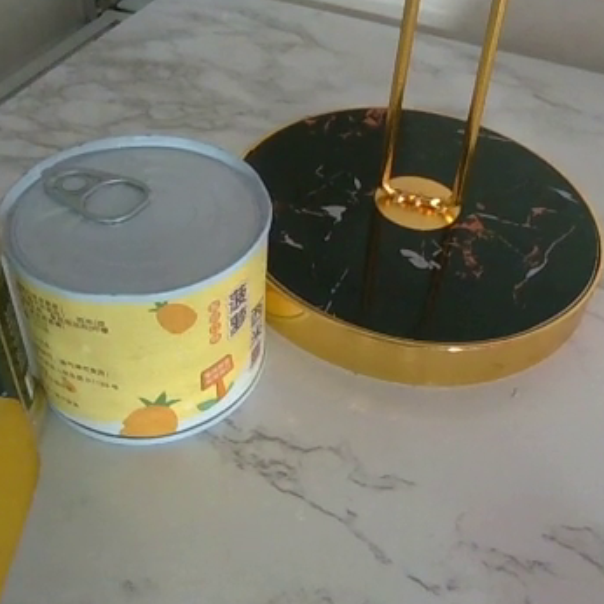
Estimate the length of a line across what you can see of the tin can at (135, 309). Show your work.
Real size ≈ 9.5 cm
Edges: (135, 137), (135, 442)
Apparent size = 442 - 137 = 305 px
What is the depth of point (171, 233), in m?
0.19
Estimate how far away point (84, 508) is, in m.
0.19
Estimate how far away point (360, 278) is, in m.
0.25
